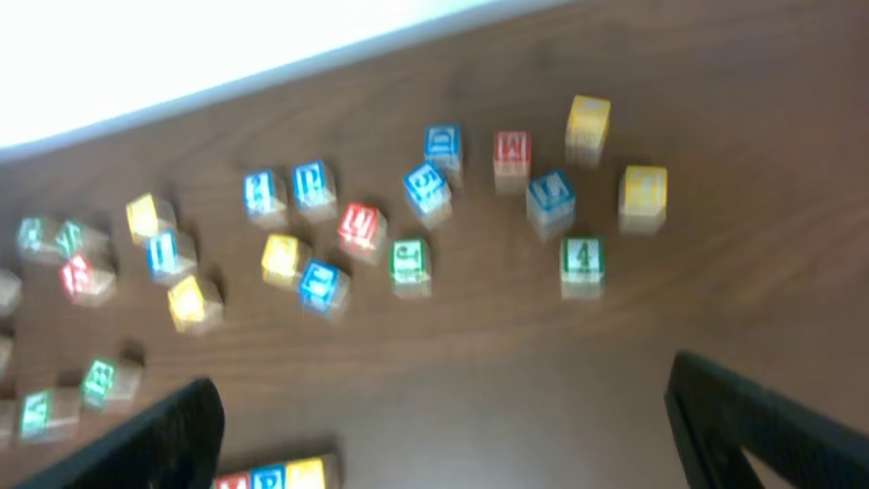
How far is the fingertip position from the yellow cube at (589, 109)?
(A) 0.181 metres
(B) 0.664 metres
(C) 0.346 metres
(D) 0.094 metres
Answer:
C
how far ahead along the gripper direction is the light-wood cube at (644, 181)
(A) 0.840 metres
(B) 0.267 metres
(C) 0.473 metres
Answer:
B
